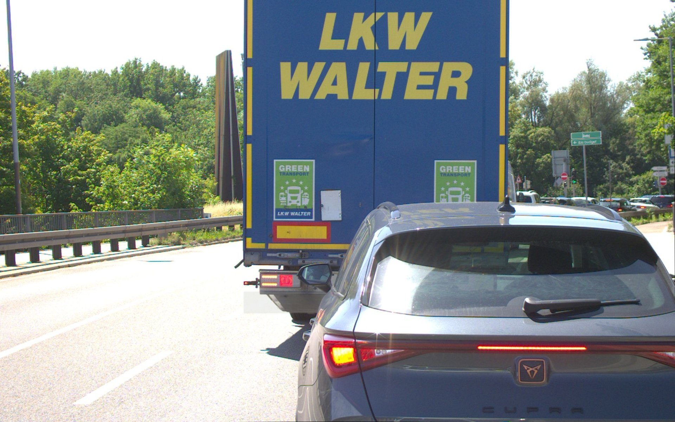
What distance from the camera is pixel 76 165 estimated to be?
4535cm

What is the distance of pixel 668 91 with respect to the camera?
58135 millimetres

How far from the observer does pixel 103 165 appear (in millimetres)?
47131

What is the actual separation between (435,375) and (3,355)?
803 cm

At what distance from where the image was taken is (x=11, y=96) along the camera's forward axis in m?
35.7

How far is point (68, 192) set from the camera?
150 ft

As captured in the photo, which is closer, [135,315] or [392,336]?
[392,336]

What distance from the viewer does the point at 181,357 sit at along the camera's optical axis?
11.2 m

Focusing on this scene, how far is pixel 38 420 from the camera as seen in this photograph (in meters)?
8.03

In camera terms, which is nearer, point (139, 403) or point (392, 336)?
point (392, 336)

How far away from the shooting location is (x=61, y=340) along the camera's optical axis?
40.9ft

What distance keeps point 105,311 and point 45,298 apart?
2.18m

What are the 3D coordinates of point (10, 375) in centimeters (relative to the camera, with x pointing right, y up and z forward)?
(-271, -139, 1004)

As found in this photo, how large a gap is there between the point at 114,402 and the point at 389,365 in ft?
16.1

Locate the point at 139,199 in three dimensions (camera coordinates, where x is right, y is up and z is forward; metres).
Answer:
(-6.95, 0.24, 42.75)

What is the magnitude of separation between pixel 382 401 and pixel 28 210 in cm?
3112

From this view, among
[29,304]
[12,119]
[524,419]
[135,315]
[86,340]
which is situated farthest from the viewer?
[12,119]

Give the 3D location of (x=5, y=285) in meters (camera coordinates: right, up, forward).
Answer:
(-5.59, -1.33, 20.41)

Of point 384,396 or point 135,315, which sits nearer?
point 384,396

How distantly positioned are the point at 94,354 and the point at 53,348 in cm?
63

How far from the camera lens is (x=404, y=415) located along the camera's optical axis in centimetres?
416

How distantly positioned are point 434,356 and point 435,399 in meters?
0.16

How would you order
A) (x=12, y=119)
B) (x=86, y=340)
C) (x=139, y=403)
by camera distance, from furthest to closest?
(x=12, y=119), (x=86, y=340), (x=139, y=403)
